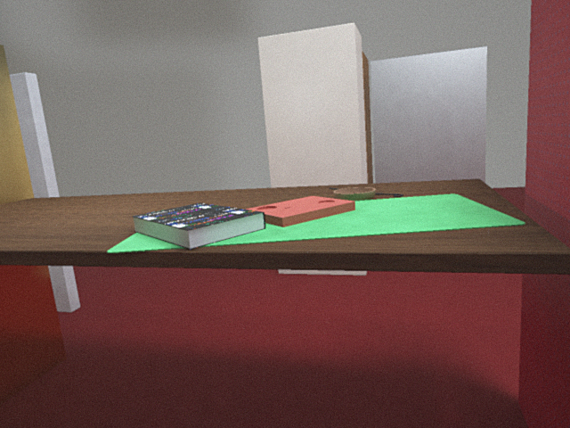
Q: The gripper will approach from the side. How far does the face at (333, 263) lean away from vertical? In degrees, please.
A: about 0°
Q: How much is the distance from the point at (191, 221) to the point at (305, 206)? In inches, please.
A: about 9.2 inches
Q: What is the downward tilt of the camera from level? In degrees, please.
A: about 11°
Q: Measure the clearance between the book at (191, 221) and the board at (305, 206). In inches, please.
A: about 0.9 inches
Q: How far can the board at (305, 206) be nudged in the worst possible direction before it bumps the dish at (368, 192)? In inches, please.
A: about 2.1 inches
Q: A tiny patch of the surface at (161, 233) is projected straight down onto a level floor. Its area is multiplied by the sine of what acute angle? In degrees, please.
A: about 0°
